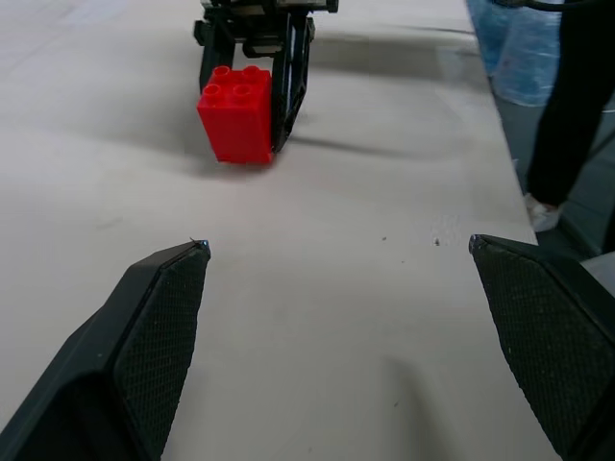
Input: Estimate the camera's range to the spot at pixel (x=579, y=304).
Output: roughly 6.4 centimeters
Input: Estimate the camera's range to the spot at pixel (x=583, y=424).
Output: roughly 6.2 centimeters
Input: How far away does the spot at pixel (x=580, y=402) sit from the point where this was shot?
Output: roughly 6.3 centimeters
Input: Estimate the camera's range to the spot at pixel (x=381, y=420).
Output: roughly 13.3 centimeters
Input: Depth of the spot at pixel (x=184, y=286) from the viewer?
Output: roughly 8.3 centimeters
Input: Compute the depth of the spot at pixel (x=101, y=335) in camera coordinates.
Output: roughly 6.0 centimeters
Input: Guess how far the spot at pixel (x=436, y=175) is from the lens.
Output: roughly 21.9 centimeters
